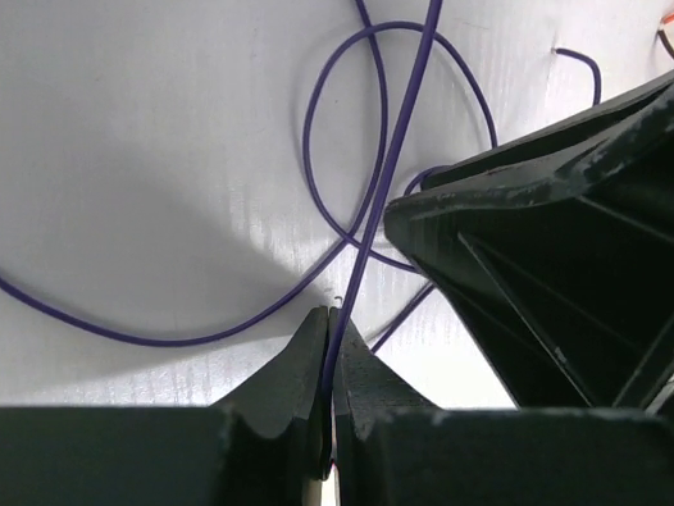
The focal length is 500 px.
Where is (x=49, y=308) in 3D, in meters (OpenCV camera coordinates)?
(-0.065, 0.012, 0.111)

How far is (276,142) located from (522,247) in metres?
0.064

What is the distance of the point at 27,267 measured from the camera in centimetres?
10.7

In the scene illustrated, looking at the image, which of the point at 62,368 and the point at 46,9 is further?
the point at 62,368

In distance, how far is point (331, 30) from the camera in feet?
0.407

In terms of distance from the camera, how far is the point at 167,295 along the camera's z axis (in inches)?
4.90

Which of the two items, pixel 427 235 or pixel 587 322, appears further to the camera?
pixel 427 235

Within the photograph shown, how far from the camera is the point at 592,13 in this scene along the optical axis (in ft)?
0.547

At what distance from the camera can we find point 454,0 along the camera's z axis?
0.139m

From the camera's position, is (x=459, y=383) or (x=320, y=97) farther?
(x=459, y=383)

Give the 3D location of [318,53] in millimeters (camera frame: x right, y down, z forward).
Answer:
(-5, -49, 124)

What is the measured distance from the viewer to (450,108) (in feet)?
0.492

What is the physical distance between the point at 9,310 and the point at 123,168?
40 mm

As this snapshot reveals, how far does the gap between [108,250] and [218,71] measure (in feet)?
0.158

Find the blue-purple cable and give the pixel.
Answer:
(394, 138)

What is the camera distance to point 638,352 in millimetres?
95

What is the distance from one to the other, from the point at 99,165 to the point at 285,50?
0.050 m

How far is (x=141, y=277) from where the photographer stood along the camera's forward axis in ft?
0.393
